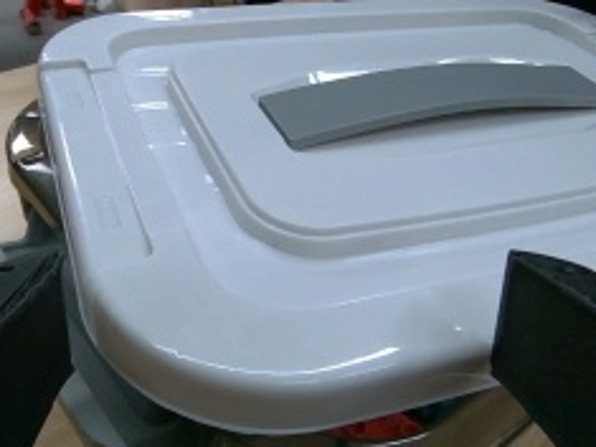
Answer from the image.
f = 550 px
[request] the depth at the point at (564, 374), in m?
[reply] 0.080
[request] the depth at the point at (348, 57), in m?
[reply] 0.221
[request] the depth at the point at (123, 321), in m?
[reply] 0.083
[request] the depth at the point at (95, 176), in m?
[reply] 0.122
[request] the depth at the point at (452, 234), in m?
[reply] 0.139
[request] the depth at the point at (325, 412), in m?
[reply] 0.082
